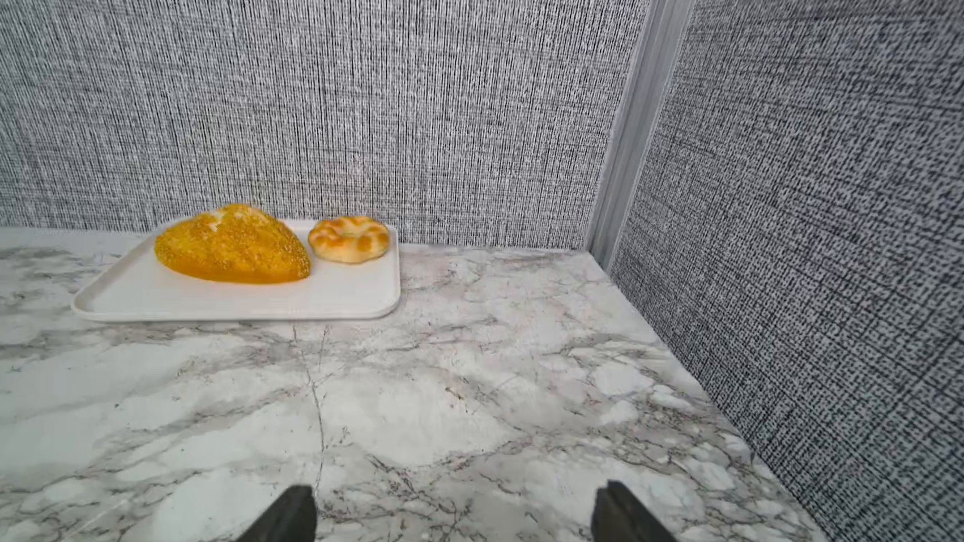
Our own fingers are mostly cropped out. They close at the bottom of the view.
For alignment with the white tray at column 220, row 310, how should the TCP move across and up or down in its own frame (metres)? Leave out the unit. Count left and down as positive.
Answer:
(+0.24, +0.10)
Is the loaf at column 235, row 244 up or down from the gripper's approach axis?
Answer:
down
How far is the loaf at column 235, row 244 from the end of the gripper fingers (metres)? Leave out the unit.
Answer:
0.40
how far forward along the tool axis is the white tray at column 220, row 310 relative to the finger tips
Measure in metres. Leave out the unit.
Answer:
0.27
